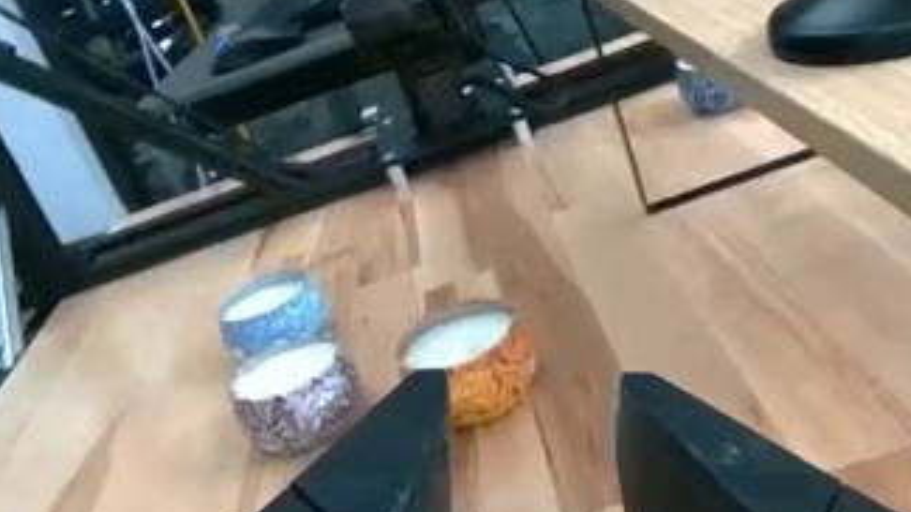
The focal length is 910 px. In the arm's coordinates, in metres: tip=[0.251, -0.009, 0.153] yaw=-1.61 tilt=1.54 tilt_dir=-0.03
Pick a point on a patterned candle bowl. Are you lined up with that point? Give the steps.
Patterned candle bowl: at (473, 344)
Spot straight below the gripper: below the image
Offset right in the image ≈ -0.051 m
Offset up in the image ≈ 0.268 m
Image right, in the arm's axes = (cos(yaw), sin(yaw)) = (cos(-1.61), sin(-1.61)) = (-0.039, -0.999)
Image up, in the arm's axes = (-sin(yaw), cos(yaw)) = (0.999, -0.039)
Move = offset right · image right + offset up · image up = -0.051 · (-0.039, -0.999) + 0.268 · (0.999, -0.039) = (0.270, 0.040) m
New position = tip + move = (0.251, -0.009) + (0.270, 0.040) = (0.521, 0.031) m
Length of the move = √(0.270² + 0.040²) = 0.273 m
Lined up (within 0.02 m)? 0.273 ≥ 0.02, so no
